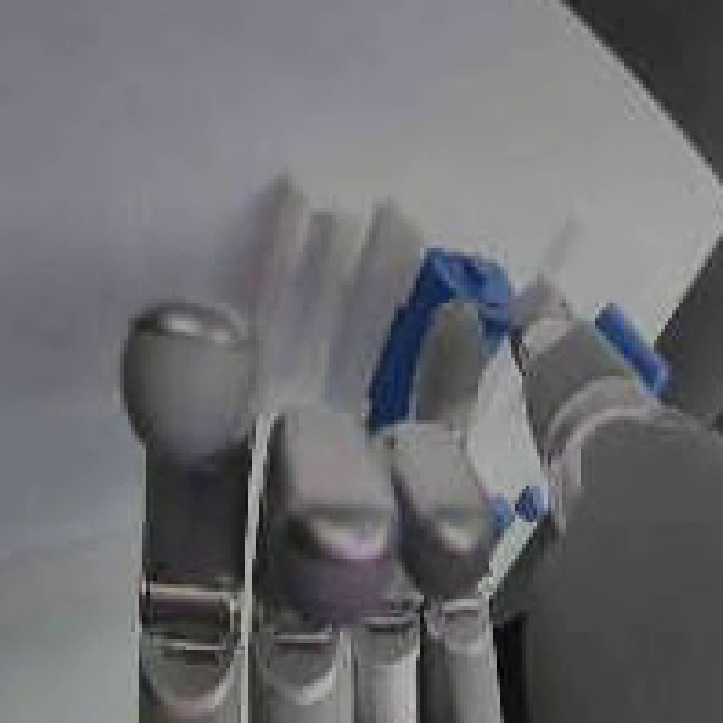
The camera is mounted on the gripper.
What distance separates the point at (326, 341) from the camera? (Unit: meters)
Close to 0.149 meters.
How far does the camera sit from the point at (432, 166)? (Unit: meters)
It's about 0.143 meters away.
what depth is the point at (425, 191) at
(Unit: meters)
0.148 meters or so.
What's the spatial distance between the point at (326, 341) and the point at (370, 297)? (Unit: meters)
Roughly 0.021 meters.
Please identify which of the point at (261, 74) and the point at (611, 202) is nearest the camera.
The point at (261, 74) is closer to the camera.
between the point at (637, 191) and the point at (370, 297) which is further from camera
The point at (637, 191).
Give the 3D distance separating the point at (637, 191) and the point at (611, 202). (Unit: meters)
The distance is about 0.018 meters.
